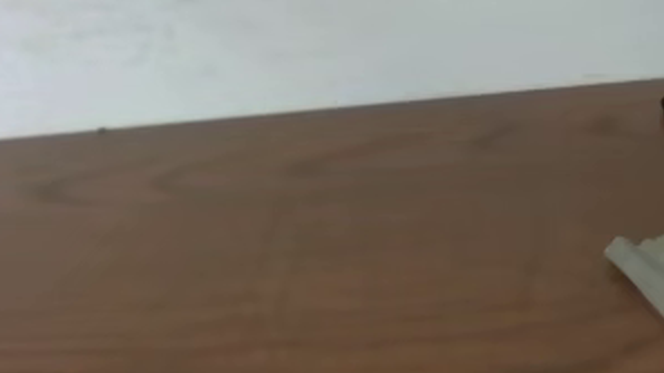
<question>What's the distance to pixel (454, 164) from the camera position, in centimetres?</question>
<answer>50.1cm.</answer>
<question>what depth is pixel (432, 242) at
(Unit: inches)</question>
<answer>16.8in.</answer>
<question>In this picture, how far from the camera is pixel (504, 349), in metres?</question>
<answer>0.339m.</answer>
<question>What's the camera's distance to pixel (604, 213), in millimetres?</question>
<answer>414mm.</answer>
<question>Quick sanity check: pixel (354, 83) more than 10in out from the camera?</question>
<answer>Yep.</answer>
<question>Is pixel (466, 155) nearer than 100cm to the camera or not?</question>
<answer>Yep.</answer>
